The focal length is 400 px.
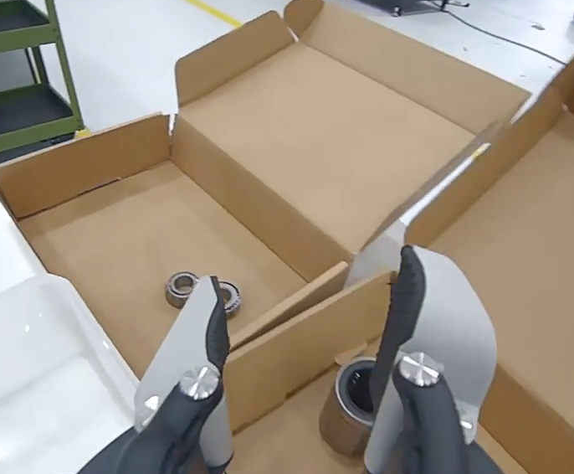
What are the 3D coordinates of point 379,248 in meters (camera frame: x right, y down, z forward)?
(0.079, 0.010, 0.347)

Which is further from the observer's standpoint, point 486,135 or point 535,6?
point 535,6

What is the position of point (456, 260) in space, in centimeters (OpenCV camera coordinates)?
(13.8, 1.9, 32.5)

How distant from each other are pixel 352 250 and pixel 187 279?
0.162 metres

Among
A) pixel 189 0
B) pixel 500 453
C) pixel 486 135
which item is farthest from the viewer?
pixel 189 0

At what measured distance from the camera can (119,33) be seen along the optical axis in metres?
2.242

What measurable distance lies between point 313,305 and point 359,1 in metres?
3.351

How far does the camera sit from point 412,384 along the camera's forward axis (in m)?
0.078

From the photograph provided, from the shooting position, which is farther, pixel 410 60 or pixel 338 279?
pixel 410 60

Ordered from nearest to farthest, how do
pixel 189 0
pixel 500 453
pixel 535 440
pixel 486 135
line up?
pixel 535 440 < pixel 500 453 < pixel 486 135 < pixel 189 0

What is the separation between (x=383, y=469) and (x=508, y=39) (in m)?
3.619

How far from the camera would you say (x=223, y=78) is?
0.529m

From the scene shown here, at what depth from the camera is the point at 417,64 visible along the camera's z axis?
1.558 feet

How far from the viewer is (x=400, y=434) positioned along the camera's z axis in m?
0.077

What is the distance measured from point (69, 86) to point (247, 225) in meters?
1.195

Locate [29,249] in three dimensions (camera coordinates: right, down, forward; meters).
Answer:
(-0.272, 0.013, 0.424)

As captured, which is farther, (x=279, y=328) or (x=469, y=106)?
(x=469, y=106)

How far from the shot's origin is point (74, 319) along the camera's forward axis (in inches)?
12.22

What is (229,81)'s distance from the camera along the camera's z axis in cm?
53.4

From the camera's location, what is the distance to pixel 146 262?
1.368 ft

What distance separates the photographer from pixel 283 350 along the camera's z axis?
0.983ft

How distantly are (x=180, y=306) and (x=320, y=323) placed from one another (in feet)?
0.473

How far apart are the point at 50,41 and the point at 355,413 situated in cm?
142.6
